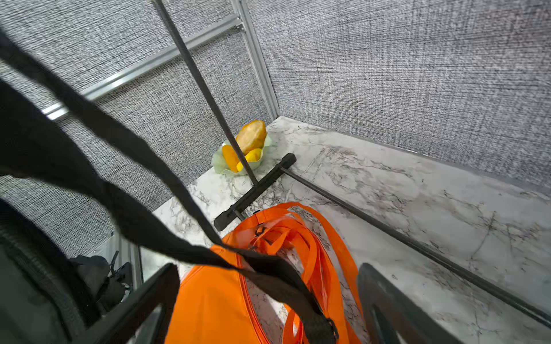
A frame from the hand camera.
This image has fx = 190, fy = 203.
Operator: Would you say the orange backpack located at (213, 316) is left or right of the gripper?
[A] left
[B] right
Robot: A
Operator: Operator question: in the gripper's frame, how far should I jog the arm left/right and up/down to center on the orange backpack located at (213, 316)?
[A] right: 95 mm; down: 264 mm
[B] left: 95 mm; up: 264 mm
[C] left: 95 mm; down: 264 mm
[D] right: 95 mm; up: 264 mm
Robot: C
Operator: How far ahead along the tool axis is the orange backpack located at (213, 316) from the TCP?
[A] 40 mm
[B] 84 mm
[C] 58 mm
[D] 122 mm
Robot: D
